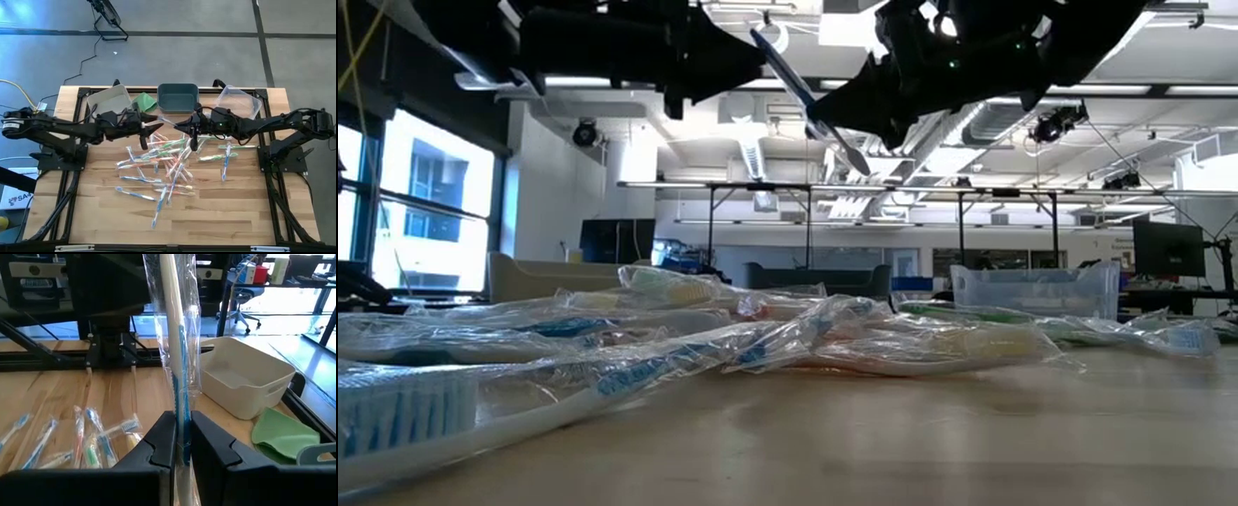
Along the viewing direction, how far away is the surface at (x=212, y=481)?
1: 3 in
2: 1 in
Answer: 1
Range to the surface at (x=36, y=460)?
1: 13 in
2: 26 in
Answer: 1
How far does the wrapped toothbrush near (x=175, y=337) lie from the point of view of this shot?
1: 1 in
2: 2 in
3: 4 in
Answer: 3
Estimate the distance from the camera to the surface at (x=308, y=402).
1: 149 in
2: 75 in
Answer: 2
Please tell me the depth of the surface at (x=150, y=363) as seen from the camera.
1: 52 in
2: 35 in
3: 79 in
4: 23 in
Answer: 4
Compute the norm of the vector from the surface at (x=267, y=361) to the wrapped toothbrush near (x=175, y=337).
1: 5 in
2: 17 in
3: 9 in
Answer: 2
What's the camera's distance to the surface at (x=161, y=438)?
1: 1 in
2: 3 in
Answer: 2
